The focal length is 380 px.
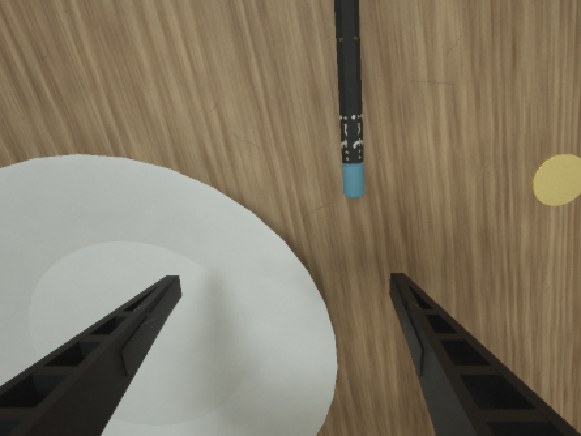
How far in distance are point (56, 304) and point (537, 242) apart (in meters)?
0.206

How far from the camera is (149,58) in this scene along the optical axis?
137mm

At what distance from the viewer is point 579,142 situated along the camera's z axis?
0.139 metres

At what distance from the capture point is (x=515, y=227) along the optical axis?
0.151 metres

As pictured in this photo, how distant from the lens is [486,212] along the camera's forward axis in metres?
0.150

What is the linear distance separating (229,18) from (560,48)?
0.115 m

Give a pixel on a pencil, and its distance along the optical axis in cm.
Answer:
(349, 81), 12.9 cm

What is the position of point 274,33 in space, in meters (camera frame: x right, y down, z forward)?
(-0.005, -0.064, 0.133)

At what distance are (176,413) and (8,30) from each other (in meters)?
0.173

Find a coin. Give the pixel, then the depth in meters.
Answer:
(559,179), 0.142 meters

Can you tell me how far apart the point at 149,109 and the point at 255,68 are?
0.138 ft

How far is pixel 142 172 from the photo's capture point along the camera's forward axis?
13.1 cm

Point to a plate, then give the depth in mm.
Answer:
(214, 349), 173 mm

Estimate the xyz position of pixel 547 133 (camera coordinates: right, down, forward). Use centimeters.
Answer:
(9.6, -3.2, 13.9)

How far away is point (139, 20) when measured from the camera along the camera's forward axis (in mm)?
134

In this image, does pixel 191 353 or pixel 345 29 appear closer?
pixel 345 29

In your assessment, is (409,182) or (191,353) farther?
(191,353)

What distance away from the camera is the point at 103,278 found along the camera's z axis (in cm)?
16.3

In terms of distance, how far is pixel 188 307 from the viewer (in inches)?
6.54
